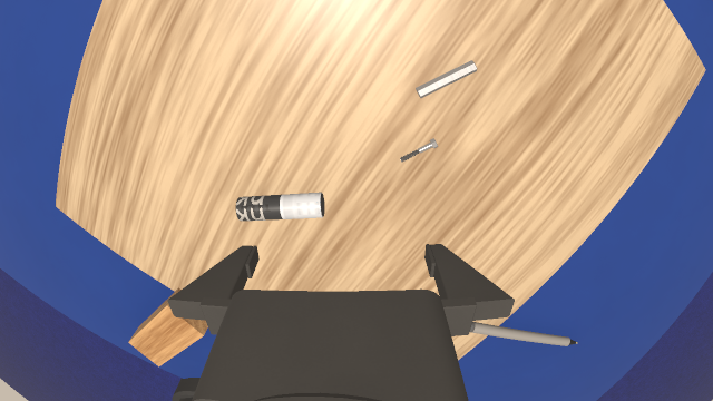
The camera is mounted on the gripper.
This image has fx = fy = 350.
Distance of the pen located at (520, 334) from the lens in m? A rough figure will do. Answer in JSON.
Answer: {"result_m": 0.24}
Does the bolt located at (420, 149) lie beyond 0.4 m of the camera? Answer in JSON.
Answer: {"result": false}
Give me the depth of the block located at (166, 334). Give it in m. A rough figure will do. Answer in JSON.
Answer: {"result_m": 0.24}
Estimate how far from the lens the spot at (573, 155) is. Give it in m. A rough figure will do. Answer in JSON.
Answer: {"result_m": 0.18}
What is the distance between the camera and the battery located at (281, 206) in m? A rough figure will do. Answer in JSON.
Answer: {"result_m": 0.19}
